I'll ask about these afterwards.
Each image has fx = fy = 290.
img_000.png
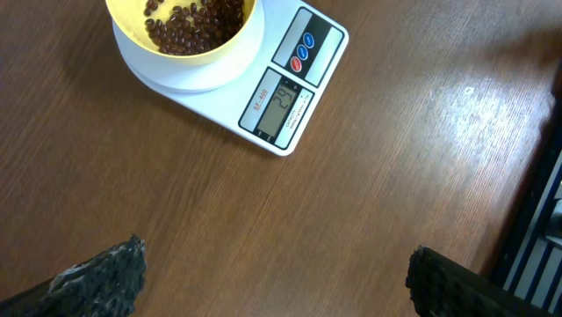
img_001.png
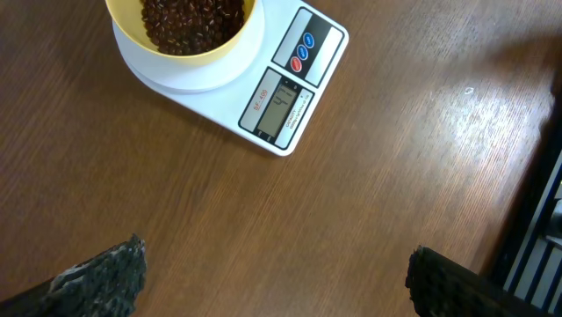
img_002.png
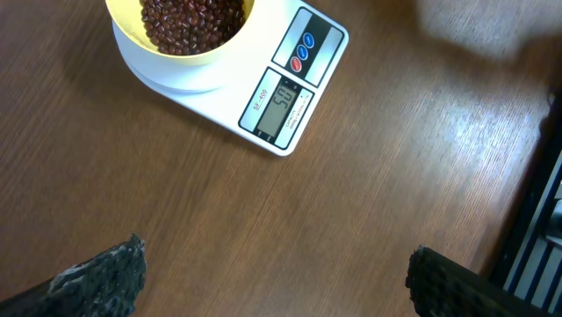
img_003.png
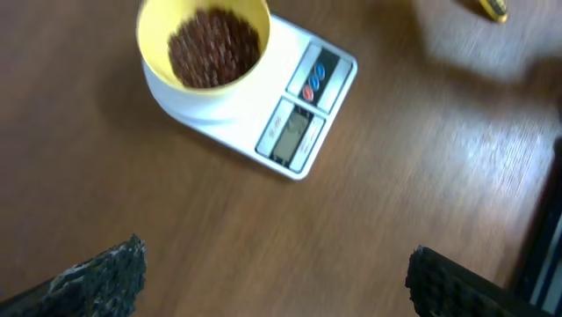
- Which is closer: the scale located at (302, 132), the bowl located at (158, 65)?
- The bowl.
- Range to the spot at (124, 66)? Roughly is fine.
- Roughly 34 centimetres.
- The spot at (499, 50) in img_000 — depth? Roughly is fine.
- Roughly 33 centimetres.
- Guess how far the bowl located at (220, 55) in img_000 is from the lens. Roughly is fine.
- Roughly 24 centimetres.
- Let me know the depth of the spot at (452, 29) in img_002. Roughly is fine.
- Roughly 33 centimetres.
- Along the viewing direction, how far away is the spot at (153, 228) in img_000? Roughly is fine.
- Roughly 29 centimetres.
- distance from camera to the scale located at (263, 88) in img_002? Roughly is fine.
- Roughly 29 centimetres.
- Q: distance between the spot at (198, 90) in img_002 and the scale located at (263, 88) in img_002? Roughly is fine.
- Roughly 6 centimetres.
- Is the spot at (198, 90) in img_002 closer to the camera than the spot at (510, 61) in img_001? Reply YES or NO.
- YES.
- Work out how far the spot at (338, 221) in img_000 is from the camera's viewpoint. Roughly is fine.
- Roughly 31 centimetres.
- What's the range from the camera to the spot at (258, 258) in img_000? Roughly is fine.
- Roughly 30 centimetres.
